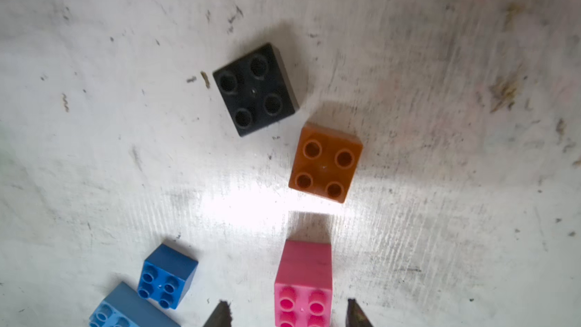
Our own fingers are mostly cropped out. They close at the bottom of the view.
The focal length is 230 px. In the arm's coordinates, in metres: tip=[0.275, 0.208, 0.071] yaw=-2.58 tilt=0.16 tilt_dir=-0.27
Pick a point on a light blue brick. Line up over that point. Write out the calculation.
Light blue brick: at (135, 324)
Spot straight below the gripper: (301, 229)
Gap right in the image ≈ -0.131 m
Gap up in the image ≈ -0.083 m
Image right, in the arm's axes = (cos(yaw), sin(yaw)) = (cos(-2.58), sin(-2.58)) = (-0.846, -0.533)
Image up, in the arm's axes = (-sin(yaw), cos(yaw)) = (0.533, -0.846)
Move = gap right × image right + gap up × image up = -0.131 × (-0.846, -0.533) + (-0.083) × (0.533, -0.846) = (0.067, 0.140) m
New position = tip + move = (0.275, 0.208) + (0.067, 0.140) = (0.342, 0.348) m
Distance to move = √(0.067² + 0.140²) = 0.155 m
Lined up already (within 0.02 m)? 0.155 ≥ 0.02, so no
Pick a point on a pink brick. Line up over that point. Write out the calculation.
Pink brick: at (302, 285)
Spot straight below the gripper: (301, 229)
Gap right in the image ≈ 0.004 m
Gap up in the image ≈ -0.009 m
Image right, in the arm's axes = (cos(yaw), sin(yaw)) = (cos(-2.58), sin(-2.58)) = (-0.846, -0.533)
Image up, in the arm's axes = (-sin(yaw), cos(yaw)) = (0.533, -0.846)
Move = gap right × image right + gap up × image up = 0.004 × (-0.846, -0.533) + (-0.009) × (0.533, -0.846) = (-0.008, 0.005) m
New position = tip + move = (0.275, 0.208) + (-0.008, 0.005) = (0.267, 0.213) m
Distance to move = √((-0.008)² + 0.005²) = 0.009 m
Lined up already (within 0.02 m)? 0.009 < 0.02, so yes
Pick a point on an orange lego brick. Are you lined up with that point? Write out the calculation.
Orange lego brick: at (328, 149)
Spot straight below the gripper: (301, 229)
Gap right in the image ≈ 0.014 m
Gap up in the image ≈ 0.056 m
Image right, in the arm's axes = (cos(yaw), sin(yaw)) = (cos(-2.58), sin(-2.58)) = (-0.846, -0.533)
Image up, in the arm's axes = (-sin(yaw), cos(yaw)) = (0.533, -0.846)
Move = gap right × image right + gap up × image up = 0.014 × (-0.846, -0.533) + 0.056 × (0.533, -0.846) = (0.018, -0.055) m
New position = tip + move = (0.275, 0.208) + (0.018, -0.055) = (0.293, 0.153) m
Distance to move = √(0.018² + (-0.055)²) = 0.058 m
Lined up (within 0.02 m)? 0.058 ≥ 0.02, so no
